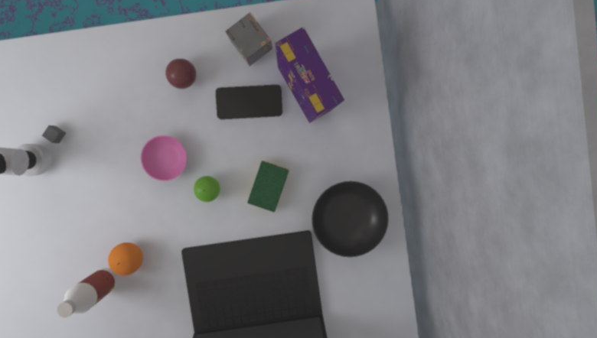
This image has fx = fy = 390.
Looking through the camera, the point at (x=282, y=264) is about 916 millimetres away.
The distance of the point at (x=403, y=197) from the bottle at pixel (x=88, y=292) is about 777 millimetres.
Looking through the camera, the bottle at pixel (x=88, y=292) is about 796 millimetres away.
